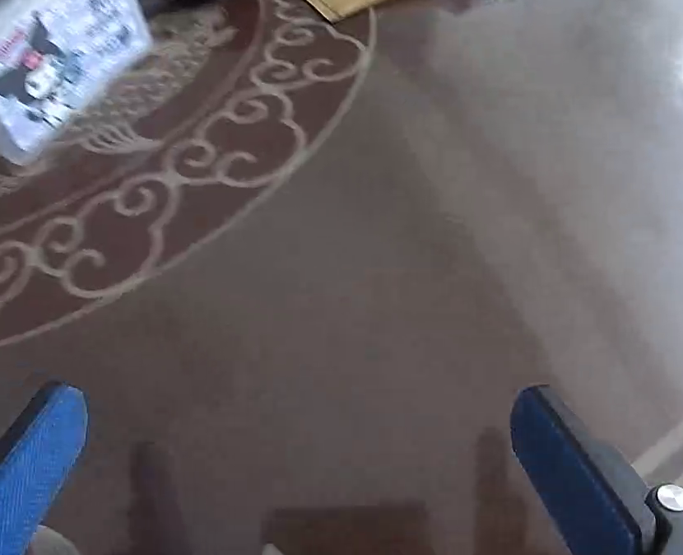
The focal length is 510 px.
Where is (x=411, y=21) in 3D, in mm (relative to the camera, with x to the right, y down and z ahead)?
(37, -123, 224)

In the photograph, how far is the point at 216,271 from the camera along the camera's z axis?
0.156 metres

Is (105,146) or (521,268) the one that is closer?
(521,268)

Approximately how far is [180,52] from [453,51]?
0.129m

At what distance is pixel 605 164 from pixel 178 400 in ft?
0.566

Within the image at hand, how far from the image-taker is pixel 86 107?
200mm

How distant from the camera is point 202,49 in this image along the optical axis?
0.710ft

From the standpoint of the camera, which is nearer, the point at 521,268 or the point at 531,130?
the point at 521,268

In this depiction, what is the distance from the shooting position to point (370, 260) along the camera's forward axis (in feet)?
0.513

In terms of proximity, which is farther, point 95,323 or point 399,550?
point 95,323

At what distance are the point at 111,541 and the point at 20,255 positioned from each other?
0.108 metres

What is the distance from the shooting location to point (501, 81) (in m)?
0.200

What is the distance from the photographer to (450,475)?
0.406 feet

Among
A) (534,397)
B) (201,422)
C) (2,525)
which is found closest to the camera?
(2,525)

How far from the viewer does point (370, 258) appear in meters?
0.157

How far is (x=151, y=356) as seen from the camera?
141 mm

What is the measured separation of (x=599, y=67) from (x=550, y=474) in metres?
0.197

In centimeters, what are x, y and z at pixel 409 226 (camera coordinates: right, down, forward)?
(2.2, -1.6, 16.3)

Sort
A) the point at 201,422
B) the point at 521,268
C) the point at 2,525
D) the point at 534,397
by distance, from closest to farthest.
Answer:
the point at 2,525 < the point at 534,397 < the point at 201,422 < the point at 521,268

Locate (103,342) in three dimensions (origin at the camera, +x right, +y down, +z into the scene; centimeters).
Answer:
(-7.3, 2.1, 14.4)

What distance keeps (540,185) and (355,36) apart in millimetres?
112

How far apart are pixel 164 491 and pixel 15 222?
0.121 metres

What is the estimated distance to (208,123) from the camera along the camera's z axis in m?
0.190
